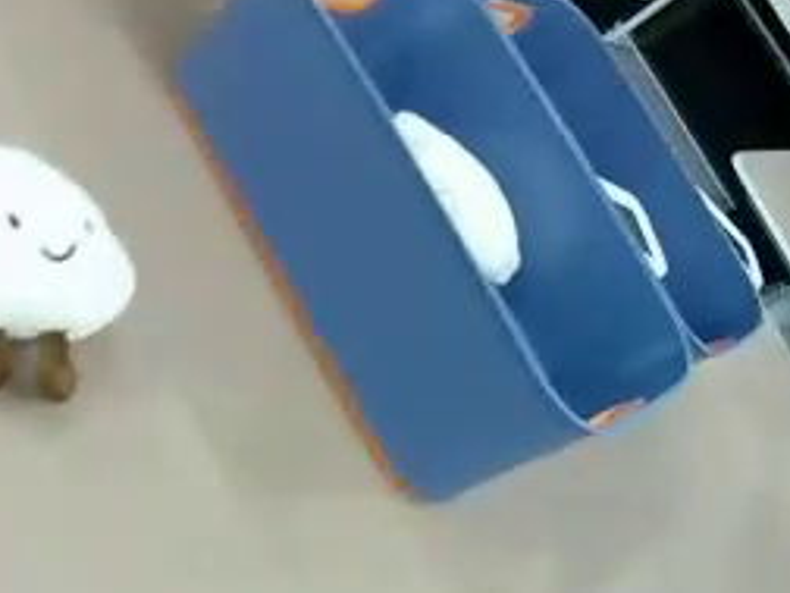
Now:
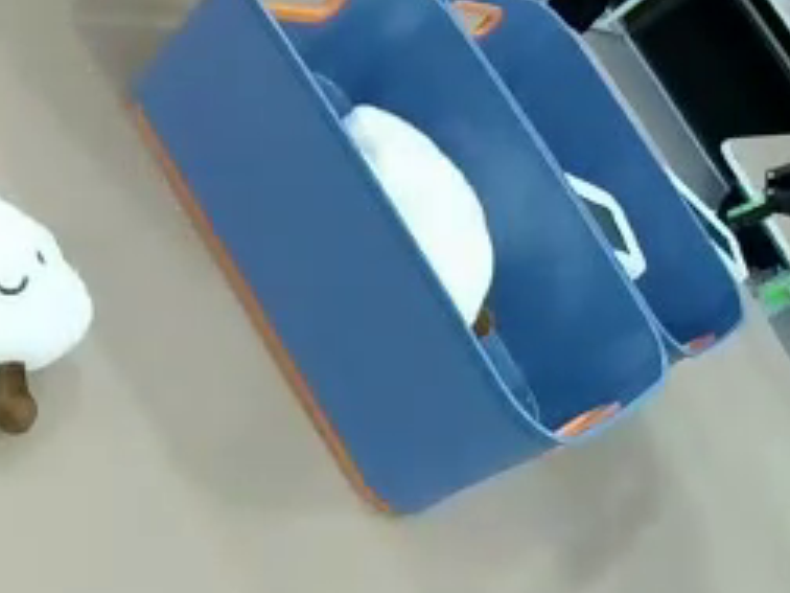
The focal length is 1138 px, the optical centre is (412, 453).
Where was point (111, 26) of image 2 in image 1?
[152, 6]
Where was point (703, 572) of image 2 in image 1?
[717, 574]
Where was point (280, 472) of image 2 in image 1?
[313, 454]
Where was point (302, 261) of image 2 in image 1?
[340, 246]
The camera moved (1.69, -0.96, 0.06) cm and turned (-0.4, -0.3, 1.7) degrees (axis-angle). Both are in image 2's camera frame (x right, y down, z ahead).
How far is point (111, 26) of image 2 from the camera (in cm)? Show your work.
Match in image 1: (152, 6)
Lens distortion: too large to triangulate
Depth: about 54.8 cm
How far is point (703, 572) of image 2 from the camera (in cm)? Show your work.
Match in image 1: (717, 574)
Lens distortion: too large to triangulate
Depth: about 75.1 cm
